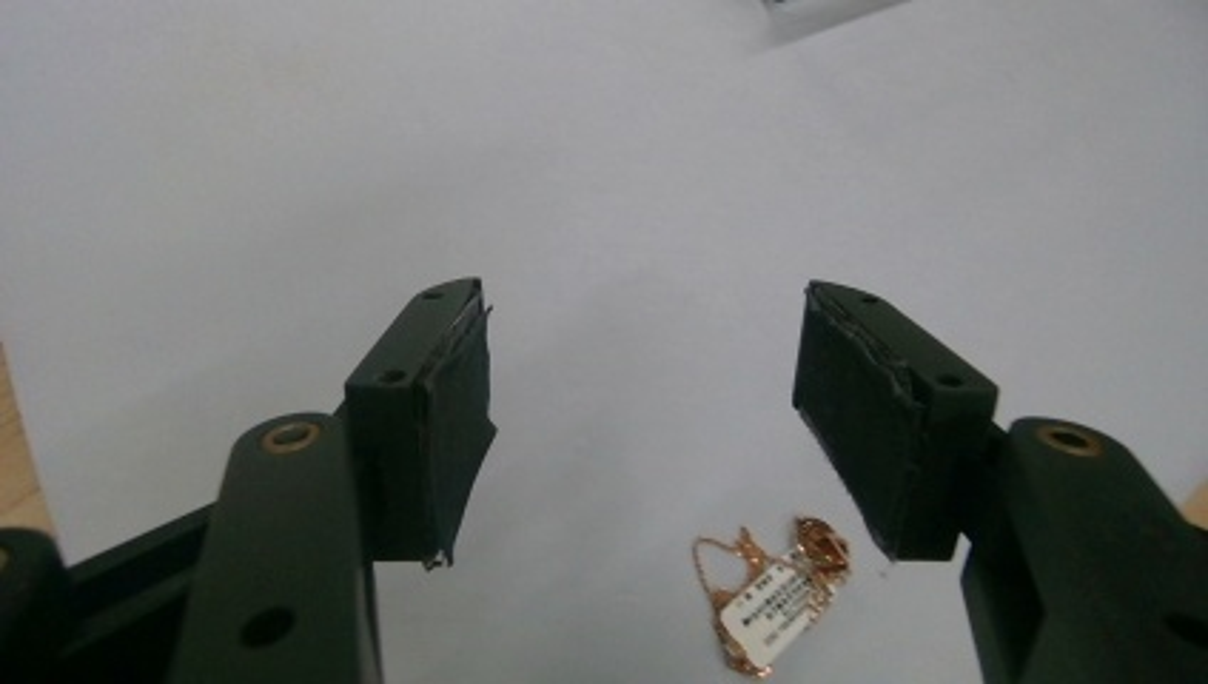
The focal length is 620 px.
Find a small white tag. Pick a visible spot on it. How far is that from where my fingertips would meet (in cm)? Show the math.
Where the fingertips would meet: at (631, 315), depth: about 10.8 cm
Small white tag: at (770, 617), depth: about 14.6 cm
Ahead = object depth - fingertip depth = 14.6 - 10.8 = 3.8 cm
Right of the fingertips: about 3.5 cm
Down from the fingertips: about 7.0 cm
Straight-line distance = sqrt(ahead^2 + right^2 + down^2) = sqrt(3.8^2 + 3.5^2 + 7.0^2) = 8.7 cm
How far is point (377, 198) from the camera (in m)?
0.176
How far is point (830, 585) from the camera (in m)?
0.153
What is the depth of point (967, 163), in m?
0.235
